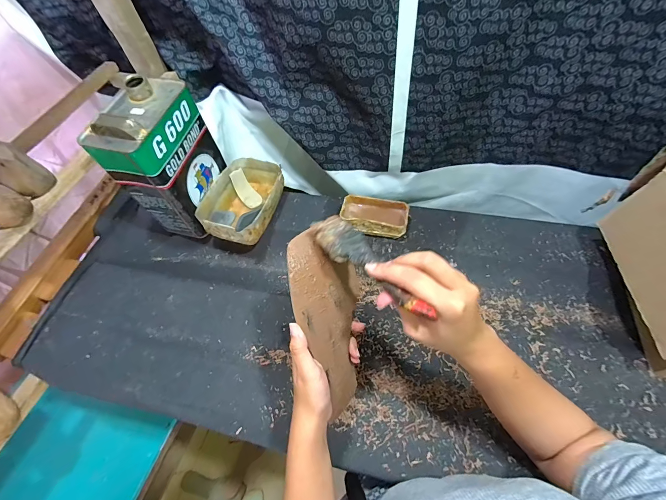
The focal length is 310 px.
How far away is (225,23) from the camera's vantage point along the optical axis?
595 millimetres

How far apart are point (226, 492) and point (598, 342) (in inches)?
50.67

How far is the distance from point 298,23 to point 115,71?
0.502m

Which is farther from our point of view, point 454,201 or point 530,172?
point 454,201

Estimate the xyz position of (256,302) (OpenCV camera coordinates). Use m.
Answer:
(-0.137, 0.094, 0.549)

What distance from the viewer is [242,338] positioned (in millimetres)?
520

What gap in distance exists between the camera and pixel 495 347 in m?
0.291

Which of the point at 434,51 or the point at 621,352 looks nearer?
the point at 621,352

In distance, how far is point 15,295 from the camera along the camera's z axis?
589 mm

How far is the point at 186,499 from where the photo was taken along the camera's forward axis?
113.5 centimetres

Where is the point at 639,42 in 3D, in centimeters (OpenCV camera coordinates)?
(50.4, -34.1, 50.5)

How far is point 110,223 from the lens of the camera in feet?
2.207

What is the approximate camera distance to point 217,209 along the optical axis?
0.642 meters

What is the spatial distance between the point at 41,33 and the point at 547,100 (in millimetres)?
1193

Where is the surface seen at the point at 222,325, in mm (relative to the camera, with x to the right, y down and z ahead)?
(-192, 132, 536)

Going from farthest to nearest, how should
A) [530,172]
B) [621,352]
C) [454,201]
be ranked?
[454,201] > [530,172] > [621,352]

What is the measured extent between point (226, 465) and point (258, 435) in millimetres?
967

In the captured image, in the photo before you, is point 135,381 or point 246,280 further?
point 246,280

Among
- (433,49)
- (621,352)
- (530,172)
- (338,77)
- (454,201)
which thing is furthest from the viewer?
(454,201)

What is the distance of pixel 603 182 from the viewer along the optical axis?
69.5 centimetres

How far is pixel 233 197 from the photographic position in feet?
2.208

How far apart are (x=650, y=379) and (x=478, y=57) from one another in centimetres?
56.7

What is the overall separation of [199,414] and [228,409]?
0.139ft
